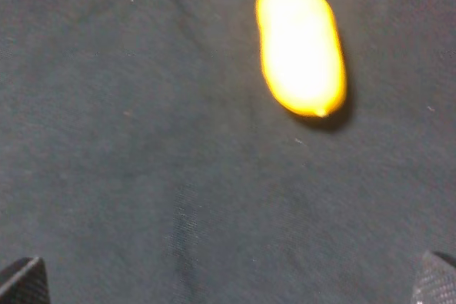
1. What is the projected distance from the fingertips to the yellow-orange oval fruit at (301, 52) along the approach direction?
10.1 in
2. What lateral and vertical jog brings the TCP onto the line toward the yellow-orange oval fruit at (301, 52)?
Right by 2.5 in; up by 0.9 in
